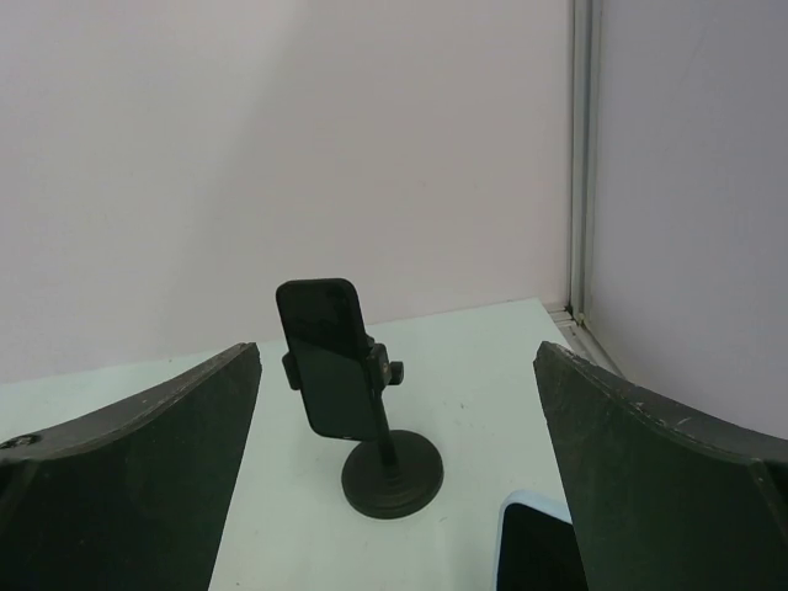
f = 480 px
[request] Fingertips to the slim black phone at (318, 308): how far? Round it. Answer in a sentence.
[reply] Distance from the claw tips to the slim black phone at (318, 308) is estimated at 25 centimeters.
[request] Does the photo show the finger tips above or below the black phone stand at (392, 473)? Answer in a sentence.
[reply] The finger tips appear above the black phone stand at (392, 473) in the photo.
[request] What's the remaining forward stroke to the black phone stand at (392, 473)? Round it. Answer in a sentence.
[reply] The forward distance from the fingertips along the tool axis to the black phone stand at (392, 473) is 9 centimeters.
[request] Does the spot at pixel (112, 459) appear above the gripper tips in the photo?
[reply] No.
